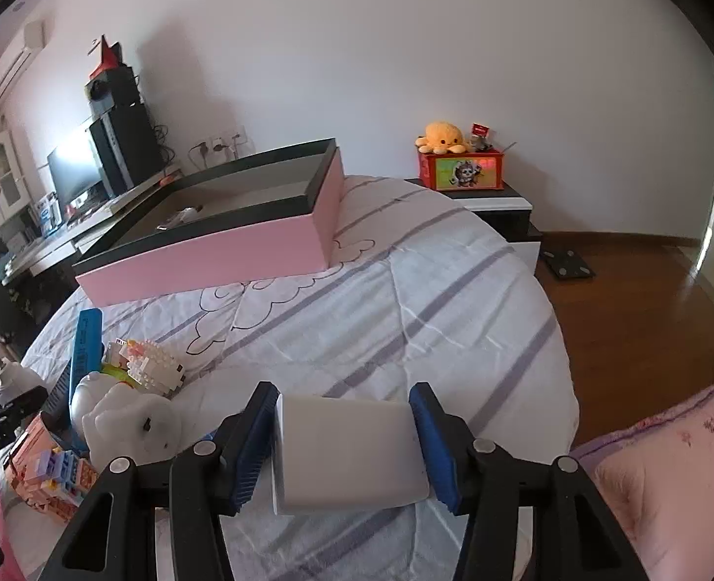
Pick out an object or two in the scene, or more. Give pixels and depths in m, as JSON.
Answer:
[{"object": "bed", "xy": [397, 311], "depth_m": 0.170}, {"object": "white block", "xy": [347, 456], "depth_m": 0.082}]

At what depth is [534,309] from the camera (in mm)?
157

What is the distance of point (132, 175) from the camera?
91.7 centimetres

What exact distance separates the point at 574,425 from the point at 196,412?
7.28 inches

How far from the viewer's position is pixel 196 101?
1024mm

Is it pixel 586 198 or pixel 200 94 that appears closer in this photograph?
pixel 200 94

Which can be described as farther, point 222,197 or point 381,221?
point 222,197

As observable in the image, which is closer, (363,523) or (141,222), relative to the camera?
(363,523)

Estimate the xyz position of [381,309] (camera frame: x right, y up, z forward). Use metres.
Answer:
(0.014, -0.011, 0.174)

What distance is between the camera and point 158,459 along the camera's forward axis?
0.337 ft

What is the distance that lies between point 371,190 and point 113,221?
3.316ft

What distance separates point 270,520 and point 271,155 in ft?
1.348

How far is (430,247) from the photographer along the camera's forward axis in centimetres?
21.9

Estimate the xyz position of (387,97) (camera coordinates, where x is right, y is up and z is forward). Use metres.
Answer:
(0.134, 0.804, 1.074)

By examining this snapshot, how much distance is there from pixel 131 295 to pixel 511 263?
33.0 cm

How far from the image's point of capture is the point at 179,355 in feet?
0.555

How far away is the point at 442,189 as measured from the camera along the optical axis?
111.2 centimetres

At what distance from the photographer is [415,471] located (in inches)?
3.48
